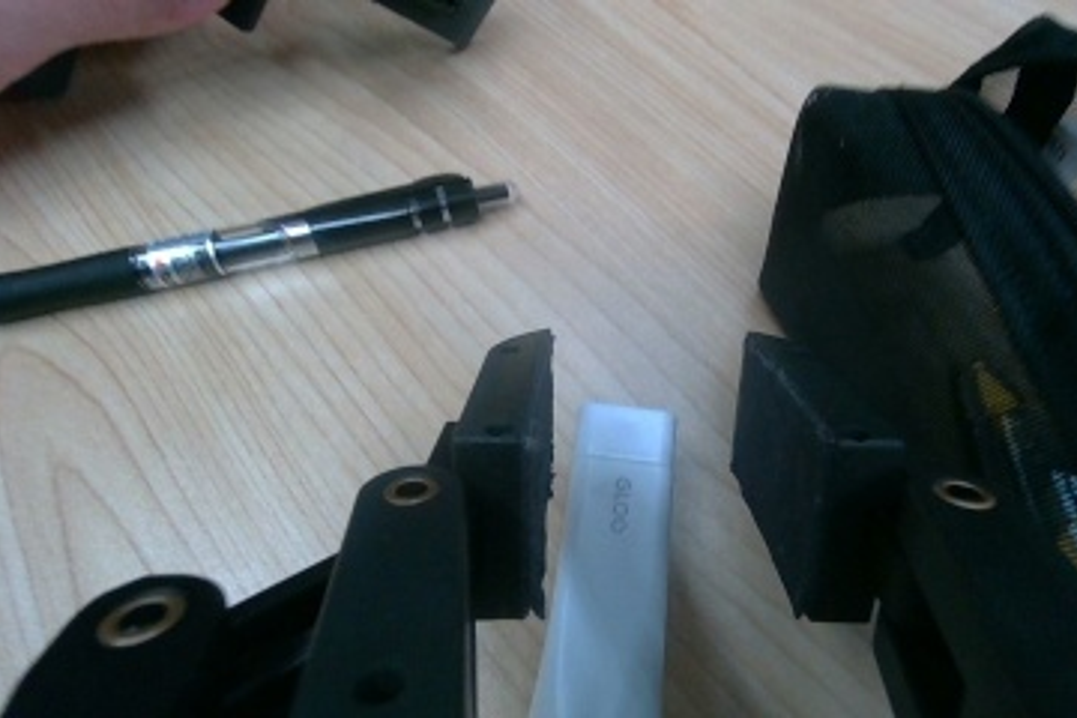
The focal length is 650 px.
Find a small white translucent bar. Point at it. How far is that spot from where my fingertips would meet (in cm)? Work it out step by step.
Where the fingertips would meet: pixel (633, 396), depth ≈ 11.2 cm
Small white translucent bar: pixel (608, 554), depth ≈ 11.3 cm
Ahead = object depth - fingertip depth = 11.3 - 11.2 = 0.1 cm
Right of the fingertips ≈ -0.4 cm
Down from the fingertips ≈ 2.8 cm
Total distance = √(ahead² + right² + down²) = √(0.1² + (-0.4)² + 2.8²) = 2.8 cm
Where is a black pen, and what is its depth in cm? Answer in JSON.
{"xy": [234, 246], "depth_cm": 16.2}
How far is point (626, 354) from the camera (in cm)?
15.7
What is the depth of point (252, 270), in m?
0.169
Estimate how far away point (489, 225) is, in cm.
17.7
